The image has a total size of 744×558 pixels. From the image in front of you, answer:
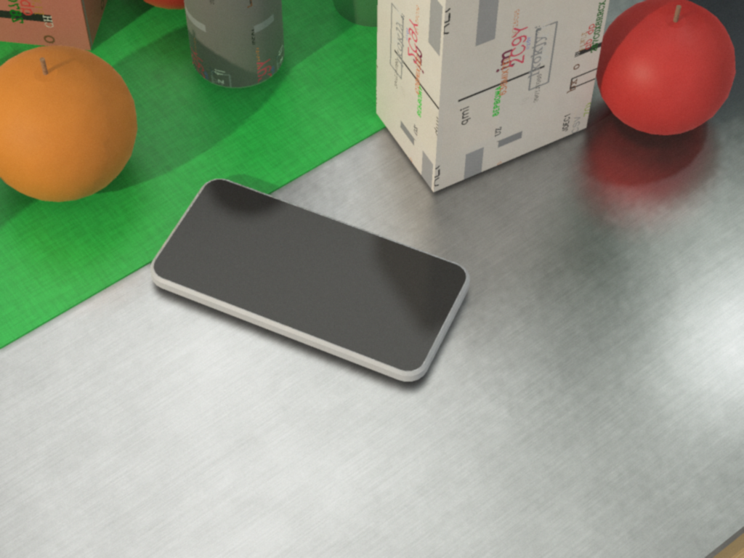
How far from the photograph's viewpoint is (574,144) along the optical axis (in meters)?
0.841

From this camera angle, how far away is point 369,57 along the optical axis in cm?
87.6

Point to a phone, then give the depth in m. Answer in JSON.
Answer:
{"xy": [312, 278], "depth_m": 0.774}

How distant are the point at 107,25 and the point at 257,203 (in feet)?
0.552

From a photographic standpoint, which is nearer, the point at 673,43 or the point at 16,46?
the point at 673,43

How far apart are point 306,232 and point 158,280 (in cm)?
8.0

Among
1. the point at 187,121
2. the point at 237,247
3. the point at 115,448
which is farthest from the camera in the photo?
the point at 187,121

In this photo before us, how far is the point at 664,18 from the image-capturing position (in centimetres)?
80.1

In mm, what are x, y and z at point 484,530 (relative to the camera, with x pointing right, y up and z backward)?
(52, -116, -703)

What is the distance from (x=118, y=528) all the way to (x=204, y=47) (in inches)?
10.93

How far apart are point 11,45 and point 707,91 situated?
394mm

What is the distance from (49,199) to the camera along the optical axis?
31.04 inches

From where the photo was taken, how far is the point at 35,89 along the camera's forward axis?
759mm

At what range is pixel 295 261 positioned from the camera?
0.781m

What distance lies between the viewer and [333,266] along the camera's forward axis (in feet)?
2.555

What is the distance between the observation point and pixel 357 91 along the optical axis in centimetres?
86.0

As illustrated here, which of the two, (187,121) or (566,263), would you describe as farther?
(187,121)

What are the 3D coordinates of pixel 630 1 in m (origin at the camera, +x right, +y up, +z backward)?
(0.154, 0.165, -0.906)
